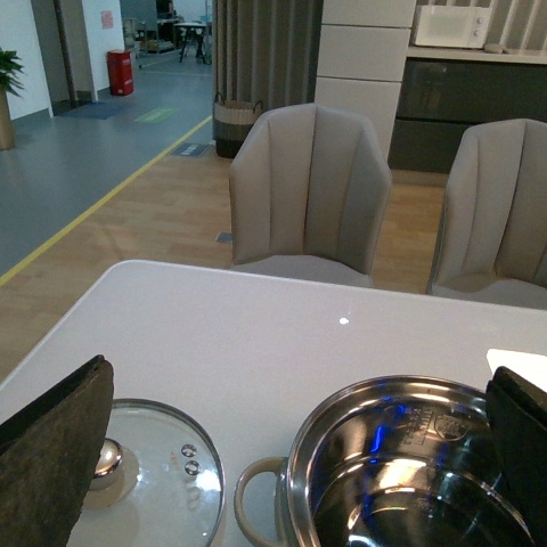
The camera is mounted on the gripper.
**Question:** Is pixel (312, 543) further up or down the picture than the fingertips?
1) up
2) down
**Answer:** 2

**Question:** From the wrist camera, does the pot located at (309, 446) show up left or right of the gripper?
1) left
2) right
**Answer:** 2

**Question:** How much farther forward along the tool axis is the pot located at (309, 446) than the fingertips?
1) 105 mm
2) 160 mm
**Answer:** 2

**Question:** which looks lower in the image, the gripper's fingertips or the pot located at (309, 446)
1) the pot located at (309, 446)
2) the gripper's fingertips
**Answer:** 1

